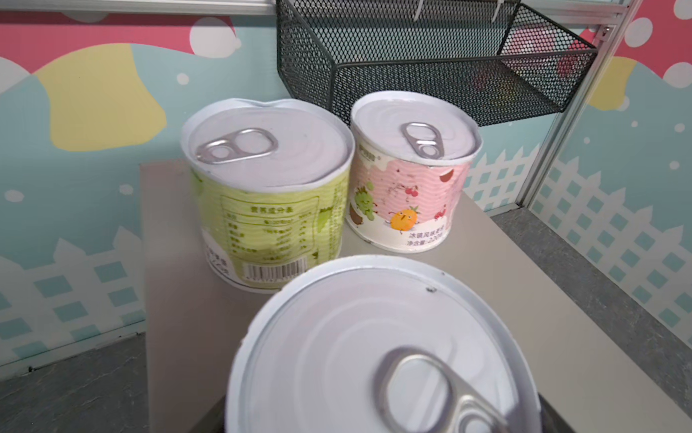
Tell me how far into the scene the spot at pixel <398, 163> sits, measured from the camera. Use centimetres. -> 16.4 centimetres
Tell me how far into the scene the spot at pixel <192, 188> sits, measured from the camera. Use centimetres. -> 15.2 centimetres
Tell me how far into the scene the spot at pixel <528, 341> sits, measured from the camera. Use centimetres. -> 16.2 centimetres
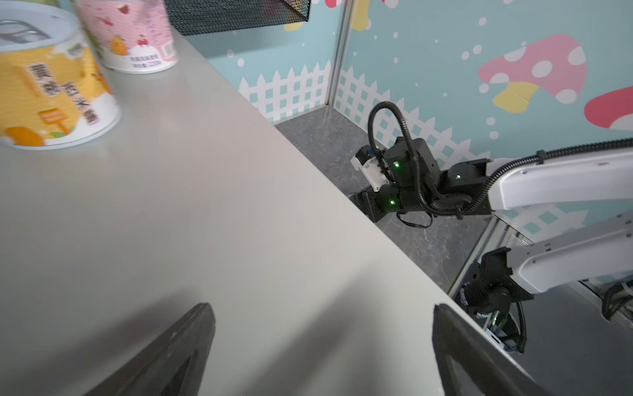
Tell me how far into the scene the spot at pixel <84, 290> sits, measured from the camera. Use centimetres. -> 10.9 centimetres
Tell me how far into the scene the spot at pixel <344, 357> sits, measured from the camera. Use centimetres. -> 11.0 centimetres
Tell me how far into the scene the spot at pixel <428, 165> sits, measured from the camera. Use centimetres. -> 35.9 centimetres
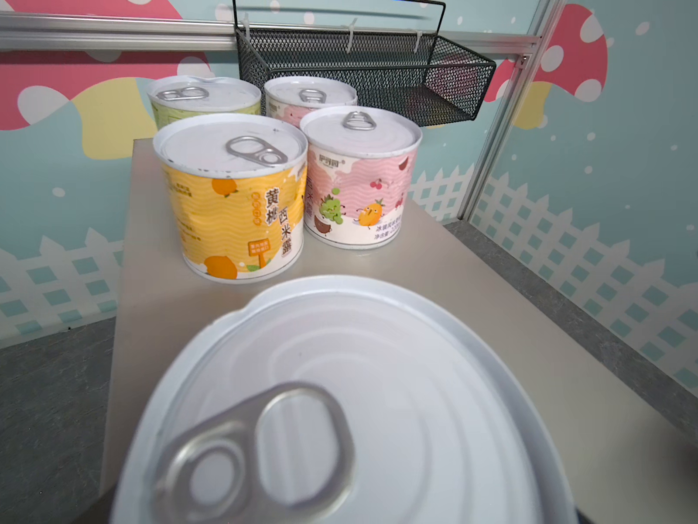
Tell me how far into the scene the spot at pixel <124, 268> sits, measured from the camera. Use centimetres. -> 15.7 centimetres
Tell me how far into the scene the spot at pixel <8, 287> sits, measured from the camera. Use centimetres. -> 45.0 centimetres
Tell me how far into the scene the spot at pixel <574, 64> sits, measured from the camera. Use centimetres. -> 63.8 centimetres
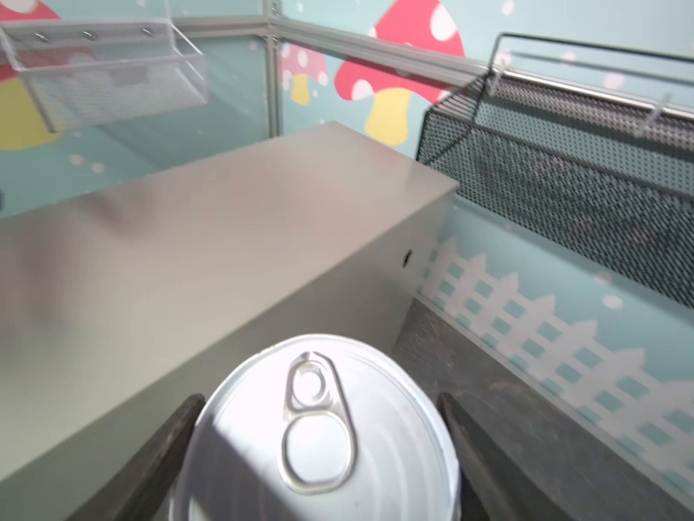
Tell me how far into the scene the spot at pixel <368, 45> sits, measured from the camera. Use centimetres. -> 51.9 centimetres
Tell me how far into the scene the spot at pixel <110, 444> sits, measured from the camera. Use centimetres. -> 15.1 centimetres
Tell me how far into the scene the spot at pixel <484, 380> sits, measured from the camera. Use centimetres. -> 57.4 centimetres
